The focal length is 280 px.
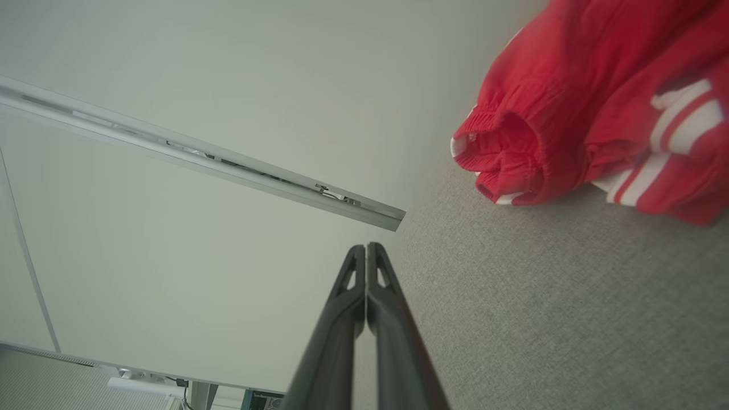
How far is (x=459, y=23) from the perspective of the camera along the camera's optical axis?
569 millimetres

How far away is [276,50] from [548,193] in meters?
0.61

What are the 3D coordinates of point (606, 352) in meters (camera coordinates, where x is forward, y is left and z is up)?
(0.137, -0.122, -0.064)

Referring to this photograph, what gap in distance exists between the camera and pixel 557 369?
156mm

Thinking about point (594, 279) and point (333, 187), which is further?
point (333, 187)

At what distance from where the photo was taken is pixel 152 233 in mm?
770

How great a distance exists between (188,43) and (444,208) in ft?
2.02

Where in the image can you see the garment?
(598, 109)

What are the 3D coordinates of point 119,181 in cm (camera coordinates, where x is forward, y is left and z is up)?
(68.6, 61.8, 11.4)

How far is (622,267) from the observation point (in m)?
0.14

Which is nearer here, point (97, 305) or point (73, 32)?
point (73, 32)

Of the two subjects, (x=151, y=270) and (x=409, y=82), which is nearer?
(x=409, y=82)

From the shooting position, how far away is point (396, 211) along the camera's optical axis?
0.80 meters

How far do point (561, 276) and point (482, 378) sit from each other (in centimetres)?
9.2

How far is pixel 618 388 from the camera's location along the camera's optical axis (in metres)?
0.13

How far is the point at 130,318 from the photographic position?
36.50 inches

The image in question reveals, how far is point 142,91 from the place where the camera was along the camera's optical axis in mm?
591

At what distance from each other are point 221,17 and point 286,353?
1.06 metres
